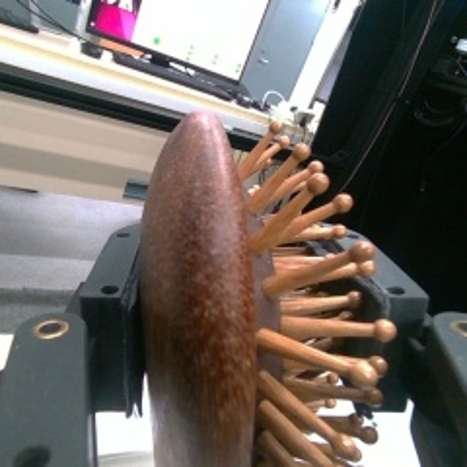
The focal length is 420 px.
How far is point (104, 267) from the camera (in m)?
0.093
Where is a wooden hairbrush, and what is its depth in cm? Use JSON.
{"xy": [244, 329], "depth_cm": 6.7}
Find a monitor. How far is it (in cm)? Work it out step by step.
Location: (195, 34)
Endpoints: (109, 40), (253, 40)
Span in pixels = 253 - 109 = 144 px
Actual span ~ 54.4 cm
Depth = focal length * actual span / span in pixels = 420 * 54.4 / 144 = 158.7 cm
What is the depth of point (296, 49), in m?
4.785
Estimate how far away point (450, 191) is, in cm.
123.4
